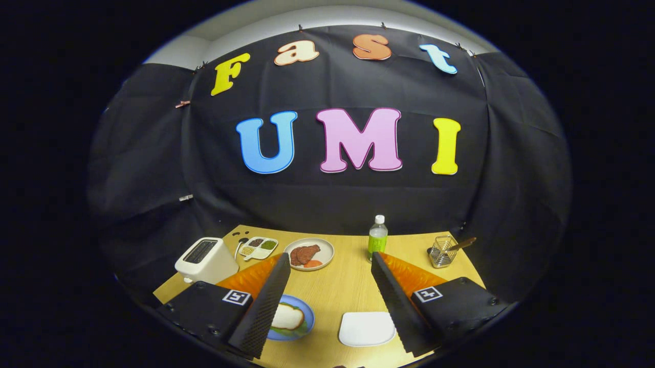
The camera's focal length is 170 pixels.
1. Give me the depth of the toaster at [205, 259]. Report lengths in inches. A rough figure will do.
Maybe 13 in.
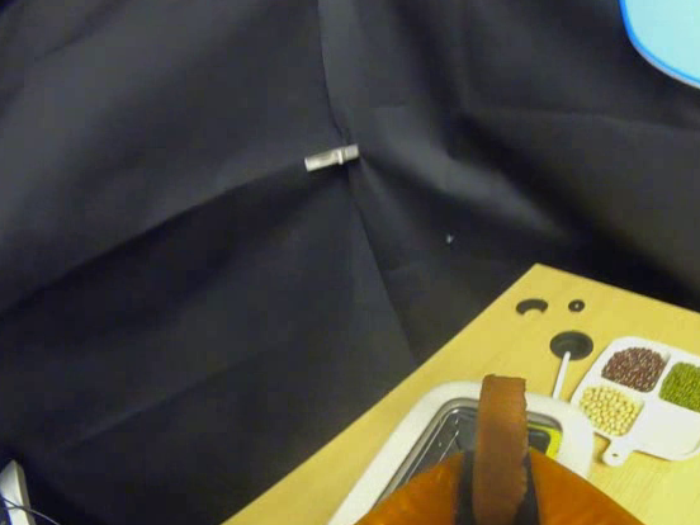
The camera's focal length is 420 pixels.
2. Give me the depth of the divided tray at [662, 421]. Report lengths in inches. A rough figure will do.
Maybe 11 in.
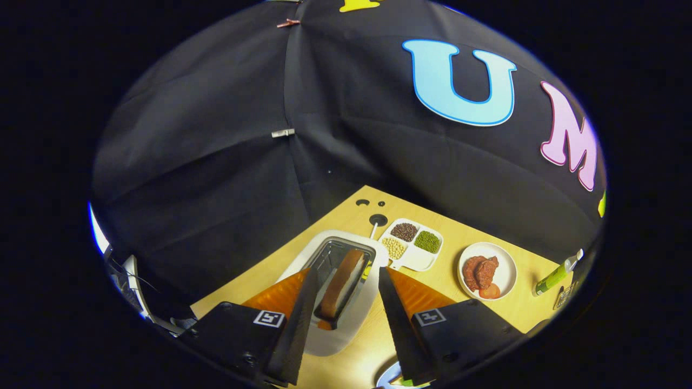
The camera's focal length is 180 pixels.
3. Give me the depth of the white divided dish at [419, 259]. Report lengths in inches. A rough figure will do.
Maybe 15 in.
